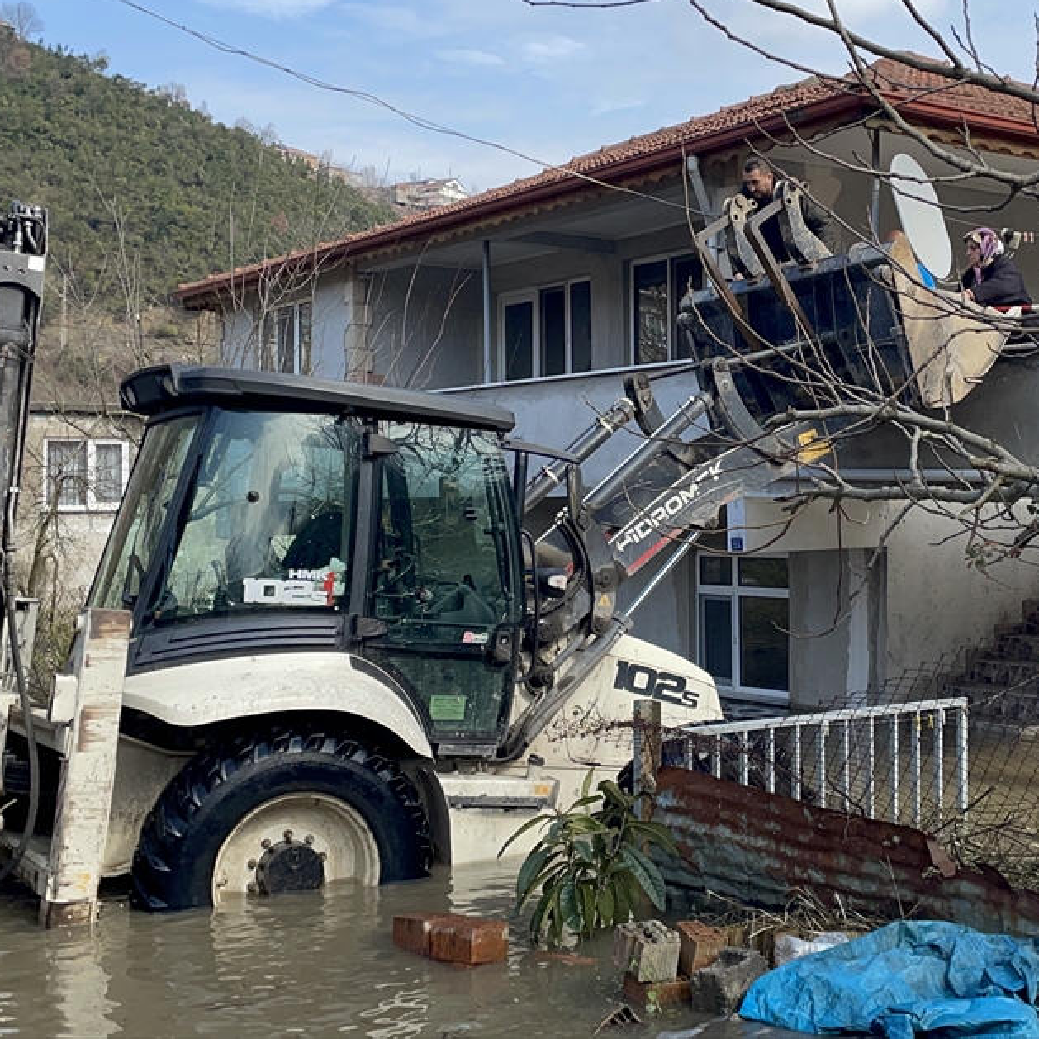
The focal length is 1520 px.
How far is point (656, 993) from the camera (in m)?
5.973
